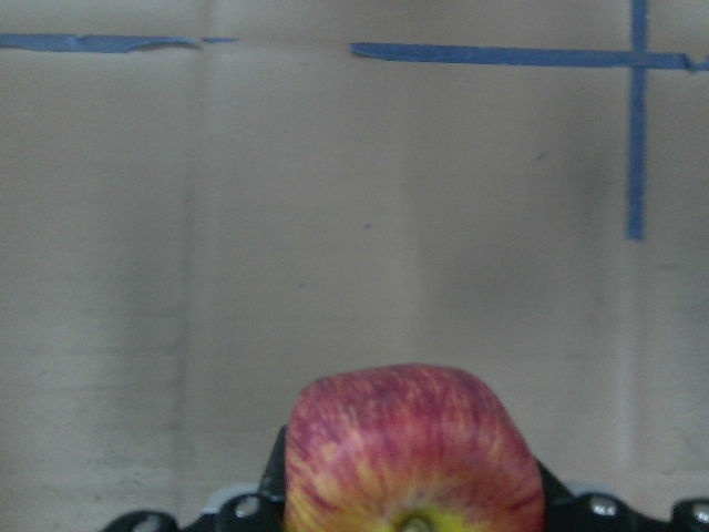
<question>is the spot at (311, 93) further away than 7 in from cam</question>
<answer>Yes</answer>
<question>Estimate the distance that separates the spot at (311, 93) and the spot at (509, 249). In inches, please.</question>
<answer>5.9</answer>
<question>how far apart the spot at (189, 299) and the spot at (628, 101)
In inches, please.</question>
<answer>11.4</answer>
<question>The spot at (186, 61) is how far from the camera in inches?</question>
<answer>11.8</answer>
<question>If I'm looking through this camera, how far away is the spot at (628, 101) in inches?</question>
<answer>12.4</answer>
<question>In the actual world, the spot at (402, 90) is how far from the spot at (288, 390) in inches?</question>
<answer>7.5</answer>
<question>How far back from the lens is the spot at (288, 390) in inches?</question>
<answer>11.9</answer>
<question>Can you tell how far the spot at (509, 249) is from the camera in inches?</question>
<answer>12.2</answer>
